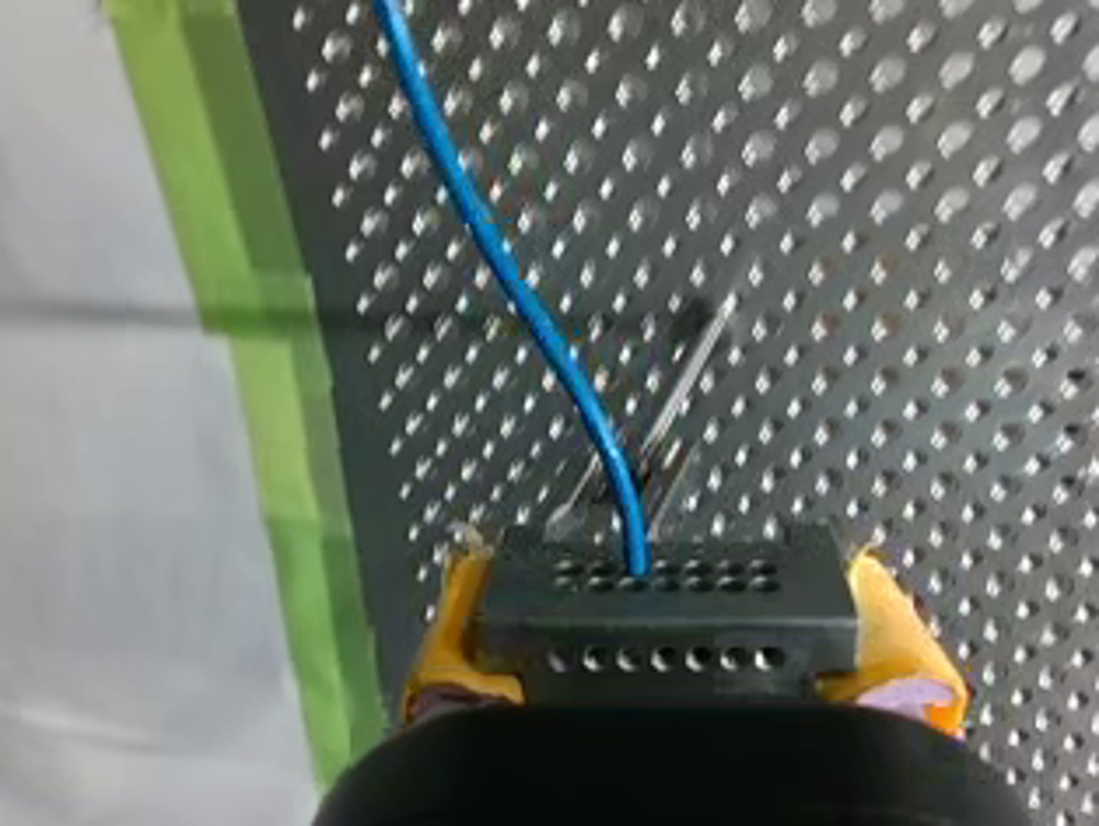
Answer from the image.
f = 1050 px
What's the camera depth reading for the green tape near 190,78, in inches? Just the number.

14.7

